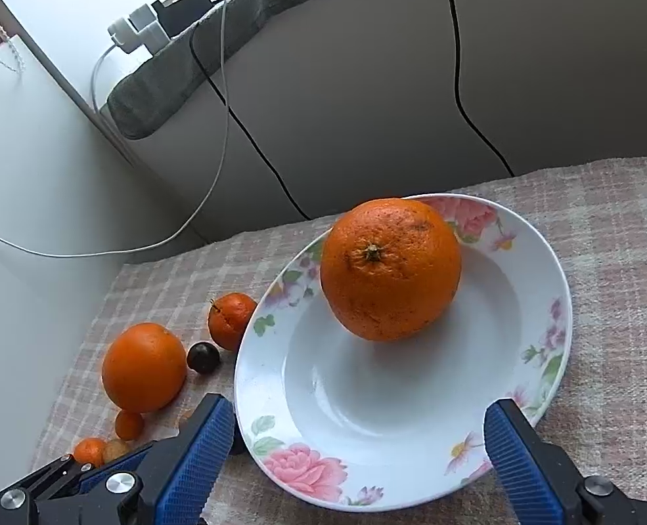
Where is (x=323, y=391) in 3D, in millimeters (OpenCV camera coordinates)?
(-1, 71, 216)

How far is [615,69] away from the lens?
0.260 metres

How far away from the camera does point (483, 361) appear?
176 mm

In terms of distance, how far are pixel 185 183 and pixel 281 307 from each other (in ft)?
1.310

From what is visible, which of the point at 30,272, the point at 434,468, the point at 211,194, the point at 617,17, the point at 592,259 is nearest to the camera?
the point at 434,468

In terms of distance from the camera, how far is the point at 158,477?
0.241ft

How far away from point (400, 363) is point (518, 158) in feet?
0.912

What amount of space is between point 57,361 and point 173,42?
0.420 meters

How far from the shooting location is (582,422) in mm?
138

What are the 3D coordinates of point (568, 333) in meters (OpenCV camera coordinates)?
(0.096, 0.026, 0.136)

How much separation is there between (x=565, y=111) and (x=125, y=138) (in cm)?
55.1

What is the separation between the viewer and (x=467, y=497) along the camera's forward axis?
0.476ft

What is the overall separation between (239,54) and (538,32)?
28.9 cm

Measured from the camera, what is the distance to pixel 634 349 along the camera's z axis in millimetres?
143

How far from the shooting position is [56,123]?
473mm

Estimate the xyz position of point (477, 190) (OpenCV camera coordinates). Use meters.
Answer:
(0.107, -0.052, 0.266)

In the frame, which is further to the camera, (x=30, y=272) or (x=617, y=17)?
(x=30, y=272)

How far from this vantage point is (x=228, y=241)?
0.402 metres

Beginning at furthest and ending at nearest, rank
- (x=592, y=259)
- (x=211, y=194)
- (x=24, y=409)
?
(x=211, y=194) → (x=24, y=409) → (x=592, y=259)

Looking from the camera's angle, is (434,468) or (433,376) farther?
(433,376)

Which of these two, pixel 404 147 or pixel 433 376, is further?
pixel 404 147

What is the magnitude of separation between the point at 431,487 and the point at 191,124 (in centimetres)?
47.9

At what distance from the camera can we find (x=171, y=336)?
0.965 ft
